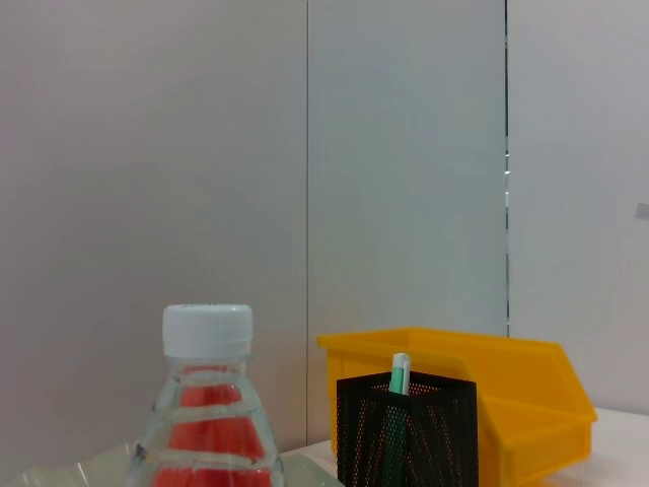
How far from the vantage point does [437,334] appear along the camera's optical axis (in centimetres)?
67.2

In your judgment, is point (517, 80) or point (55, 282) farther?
point (517, 80)

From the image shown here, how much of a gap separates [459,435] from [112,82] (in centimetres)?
40.5

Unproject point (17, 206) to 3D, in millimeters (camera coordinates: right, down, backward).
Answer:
(-234, -31, -488)

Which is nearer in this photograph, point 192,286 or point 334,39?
point 192,286

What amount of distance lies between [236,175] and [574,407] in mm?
384

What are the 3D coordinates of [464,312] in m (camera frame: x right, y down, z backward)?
(0.210, 0.096, -0.883)

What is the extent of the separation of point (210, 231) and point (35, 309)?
17.3 centimetres

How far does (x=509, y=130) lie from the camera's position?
3.145 ft

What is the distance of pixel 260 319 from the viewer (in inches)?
25.19

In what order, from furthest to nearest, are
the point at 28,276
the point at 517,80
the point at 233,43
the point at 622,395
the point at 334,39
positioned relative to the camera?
1. the point at 517,80
2. the point at 622,395
3. the point at 334,39
4. the point at 233,43
5. the point at 28,276

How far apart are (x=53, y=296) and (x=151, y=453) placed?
1.134ft

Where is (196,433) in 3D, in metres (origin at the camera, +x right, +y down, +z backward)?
(-0.039, 0.060, -0.200)

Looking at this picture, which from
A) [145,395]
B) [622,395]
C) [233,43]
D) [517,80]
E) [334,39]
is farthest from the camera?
[517,80]

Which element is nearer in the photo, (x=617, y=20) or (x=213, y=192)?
(x=213, y=192)

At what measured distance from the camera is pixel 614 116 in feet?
2.80

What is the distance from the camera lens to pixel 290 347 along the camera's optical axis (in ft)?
2.18

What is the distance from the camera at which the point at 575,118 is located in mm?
890

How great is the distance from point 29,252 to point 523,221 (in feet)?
2.30

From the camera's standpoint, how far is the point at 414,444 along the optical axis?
39.8 centimetres

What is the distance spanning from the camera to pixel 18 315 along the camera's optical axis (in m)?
0.49

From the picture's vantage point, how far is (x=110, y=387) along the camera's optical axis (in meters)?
0.53

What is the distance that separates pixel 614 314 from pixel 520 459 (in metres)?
0.45
